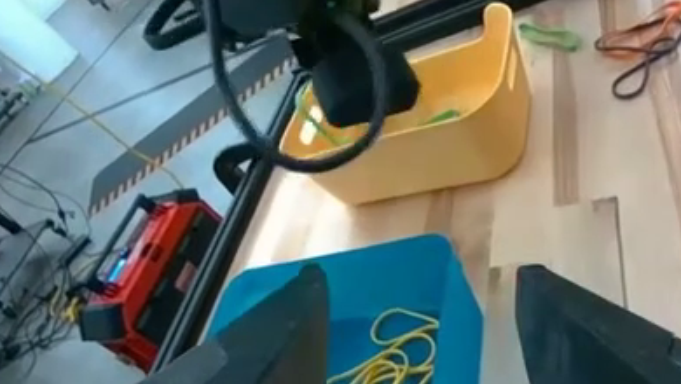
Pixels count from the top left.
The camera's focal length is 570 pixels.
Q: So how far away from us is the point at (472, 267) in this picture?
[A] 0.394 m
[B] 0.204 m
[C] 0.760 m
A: A
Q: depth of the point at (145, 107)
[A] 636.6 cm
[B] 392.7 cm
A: B
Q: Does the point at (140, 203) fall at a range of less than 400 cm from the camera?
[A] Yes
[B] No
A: A
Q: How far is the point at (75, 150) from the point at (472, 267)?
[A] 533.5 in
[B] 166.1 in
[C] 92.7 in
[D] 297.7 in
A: B
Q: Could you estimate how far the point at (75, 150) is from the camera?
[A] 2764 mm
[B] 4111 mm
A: B
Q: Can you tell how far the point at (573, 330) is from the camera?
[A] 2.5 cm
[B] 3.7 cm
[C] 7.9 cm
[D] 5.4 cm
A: C
